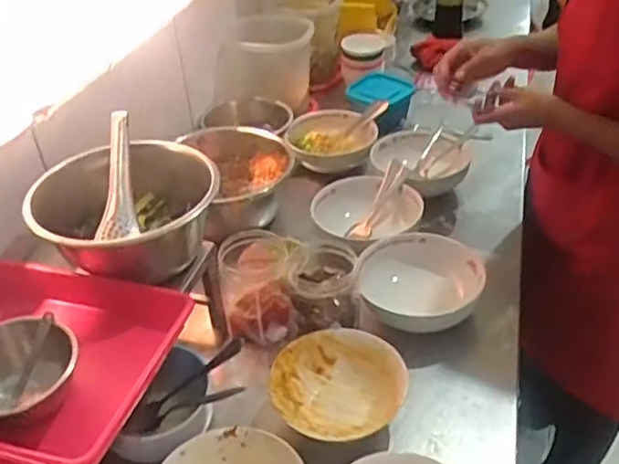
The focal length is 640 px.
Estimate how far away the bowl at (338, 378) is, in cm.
76.8
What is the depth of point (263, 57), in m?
1.32
